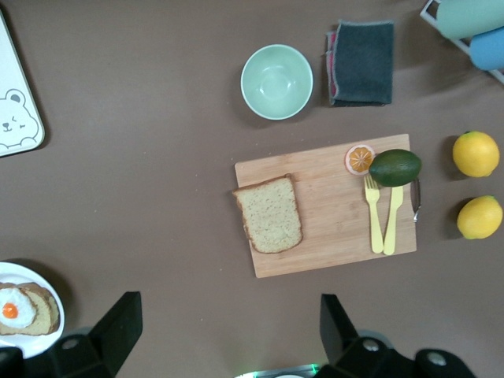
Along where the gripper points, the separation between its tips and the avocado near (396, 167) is 36.0 cm.
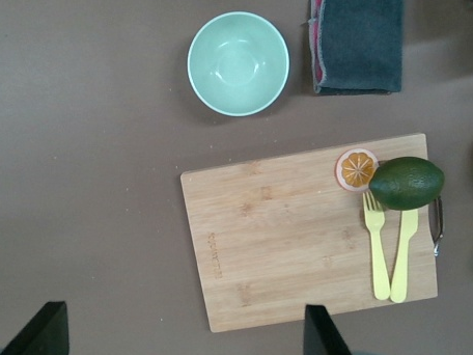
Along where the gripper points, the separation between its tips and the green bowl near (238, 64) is 36.9 cm.
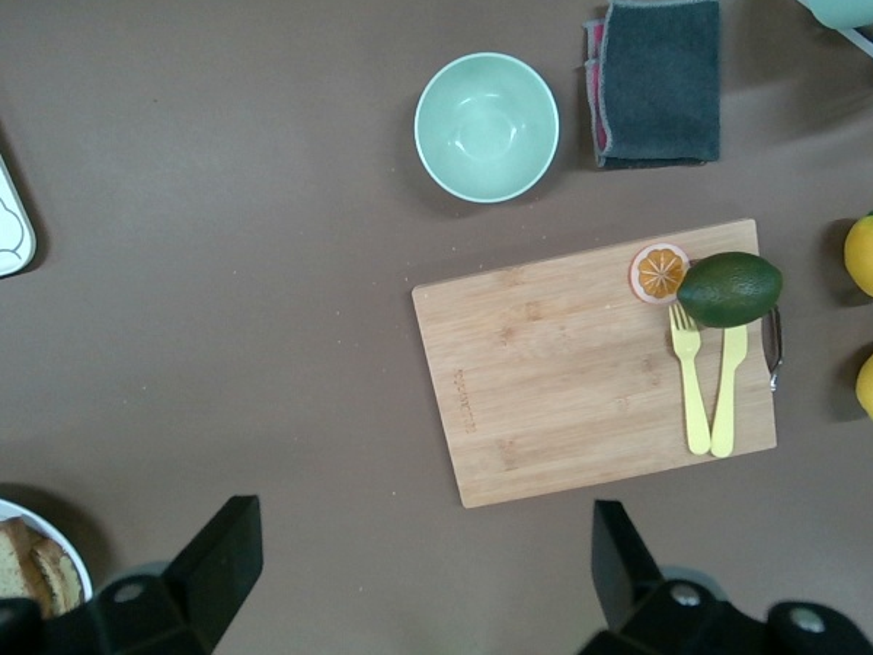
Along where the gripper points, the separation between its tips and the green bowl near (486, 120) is 36.3 cm.
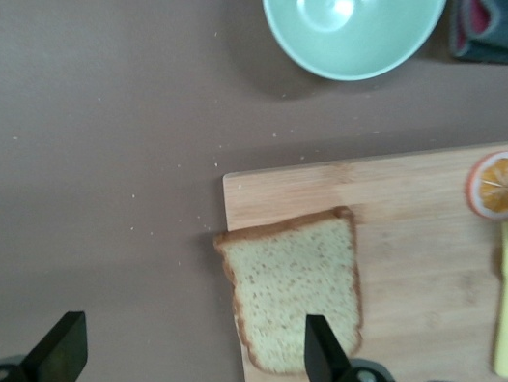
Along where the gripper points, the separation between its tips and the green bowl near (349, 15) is 13.8 cm.
